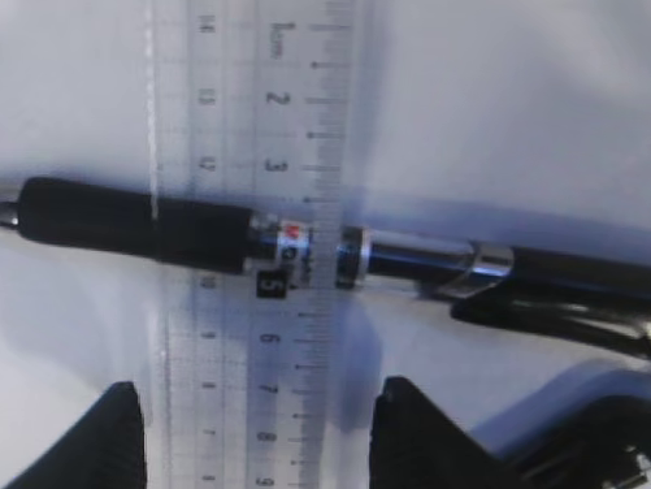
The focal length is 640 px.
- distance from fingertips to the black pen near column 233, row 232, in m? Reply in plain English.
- The fingertips are 0.03m from the black pen near column 233, row 232.
